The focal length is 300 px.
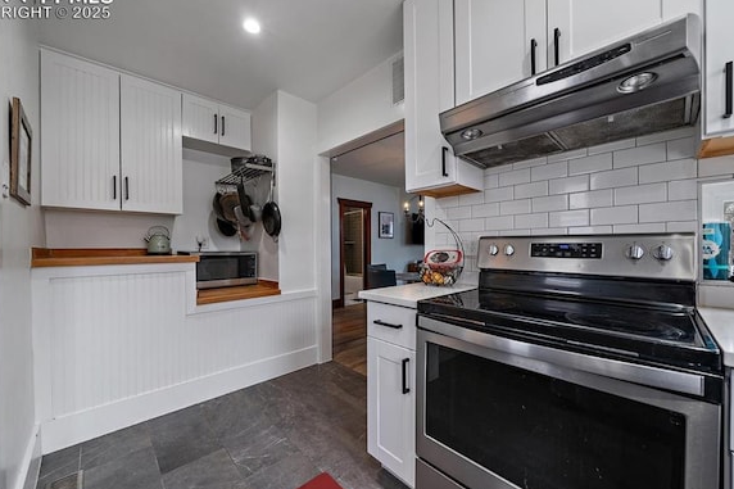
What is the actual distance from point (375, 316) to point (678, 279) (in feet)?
3.72

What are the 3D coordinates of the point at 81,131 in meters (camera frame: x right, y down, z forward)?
(-2.11, -0.83, 2.17)

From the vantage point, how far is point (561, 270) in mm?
1279

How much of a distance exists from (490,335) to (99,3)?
8.79ft

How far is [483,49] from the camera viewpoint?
137cm

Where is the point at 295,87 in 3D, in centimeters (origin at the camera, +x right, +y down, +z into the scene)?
(-64, -140, 267)

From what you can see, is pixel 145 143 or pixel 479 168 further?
pixel 145 143

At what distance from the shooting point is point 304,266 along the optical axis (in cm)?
293

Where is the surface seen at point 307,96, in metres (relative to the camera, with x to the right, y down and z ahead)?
(-0.57, -1.40, 2.84)

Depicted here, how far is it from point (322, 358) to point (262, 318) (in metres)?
0.78

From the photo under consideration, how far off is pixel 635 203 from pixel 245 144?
10.1 feet

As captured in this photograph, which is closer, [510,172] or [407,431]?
[407,431]

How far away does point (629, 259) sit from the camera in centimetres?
112

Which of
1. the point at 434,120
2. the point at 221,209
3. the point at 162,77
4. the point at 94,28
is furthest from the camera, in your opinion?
the point at 221,209

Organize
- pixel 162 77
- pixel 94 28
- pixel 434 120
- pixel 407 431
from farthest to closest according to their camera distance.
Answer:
1. pixel 162 77
2. pixel 94 28
3. pixel 434 120
4. pixel 407 431

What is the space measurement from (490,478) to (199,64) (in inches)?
120

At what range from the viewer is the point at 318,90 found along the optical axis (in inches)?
107

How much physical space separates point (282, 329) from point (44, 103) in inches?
94.4

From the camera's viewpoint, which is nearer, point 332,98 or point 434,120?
point 434,120

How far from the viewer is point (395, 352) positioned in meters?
1.34

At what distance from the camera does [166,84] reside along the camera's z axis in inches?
99.6

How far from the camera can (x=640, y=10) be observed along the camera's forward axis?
0.99 meters

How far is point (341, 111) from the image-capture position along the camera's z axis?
106 inches
